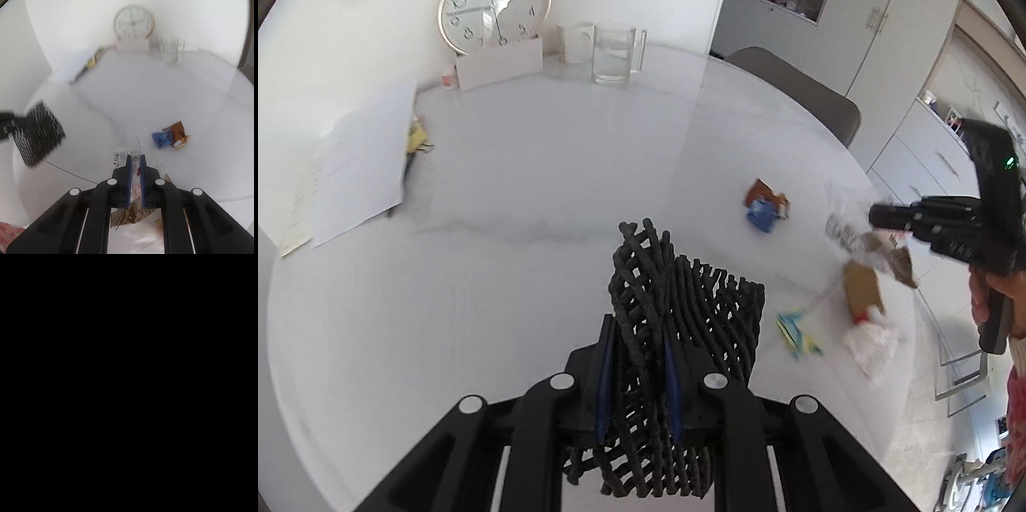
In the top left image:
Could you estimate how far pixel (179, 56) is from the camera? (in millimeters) Approximately 455 mm.
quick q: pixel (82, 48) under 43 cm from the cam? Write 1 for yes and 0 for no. 0
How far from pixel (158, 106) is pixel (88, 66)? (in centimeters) Approximately 47.0 cm.
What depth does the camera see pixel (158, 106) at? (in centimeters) Approximately 34.7 cm.
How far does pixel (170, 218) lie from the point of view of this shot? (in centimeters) Approximately 4.2 cm.
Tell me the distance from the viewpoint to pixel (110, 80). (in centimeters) Approximately 47.3 cm.
